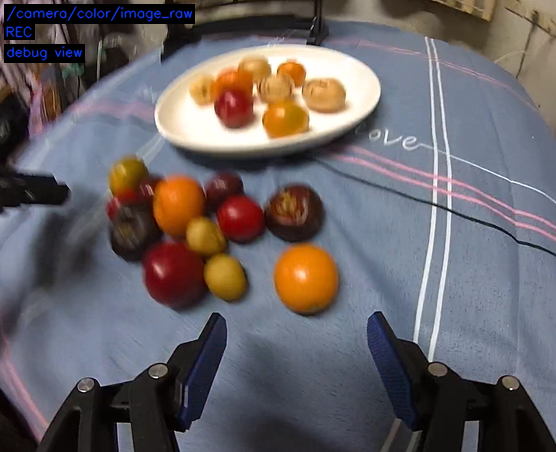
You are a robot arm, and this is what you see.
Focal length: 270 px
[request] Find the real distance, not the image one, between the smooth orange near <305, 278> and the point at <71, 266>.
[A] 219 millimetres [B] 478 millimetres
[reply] [A]
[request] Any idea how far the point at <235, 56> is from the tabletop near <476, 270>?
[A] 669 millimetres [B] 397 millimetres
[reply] [B]
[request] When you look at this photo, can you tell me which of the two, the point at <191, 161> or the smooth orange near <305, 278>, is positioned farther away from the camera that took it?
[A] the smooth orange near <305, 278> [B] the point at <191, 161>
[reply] [B]
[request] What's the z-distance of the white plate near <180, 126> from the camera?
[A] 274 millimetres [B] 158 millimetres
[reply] [A]
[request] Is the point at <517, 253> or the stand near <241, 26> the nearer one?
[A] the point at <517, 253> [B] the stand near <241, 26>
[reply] [A]
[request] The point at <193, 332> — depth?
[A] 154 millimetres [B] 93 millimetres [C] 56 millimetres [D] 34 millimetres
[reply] [A]
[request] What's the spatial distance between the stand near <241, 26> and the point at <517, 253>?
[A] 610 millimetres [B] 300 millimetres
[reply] [A]
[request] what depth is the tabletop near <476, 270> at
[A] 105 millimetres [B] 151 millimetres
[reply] [B]
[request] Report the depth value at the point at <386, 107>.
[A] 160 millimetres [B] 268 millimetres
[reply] [B]
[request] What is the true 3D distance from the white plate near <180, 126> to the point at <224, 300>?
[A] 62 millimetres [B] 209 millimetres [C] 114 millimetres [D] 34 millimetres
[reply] [B]
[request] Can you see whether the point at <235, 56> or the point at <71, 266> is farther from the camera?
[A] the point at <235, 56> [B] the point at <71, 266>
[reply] [A]
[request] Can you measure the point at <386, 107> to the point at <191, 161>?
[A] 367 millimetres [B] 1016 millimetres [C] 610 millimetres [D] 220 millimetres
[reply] [D]
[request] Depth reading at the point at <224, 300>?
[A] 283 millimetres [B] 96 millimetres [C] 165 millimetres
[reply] [C]
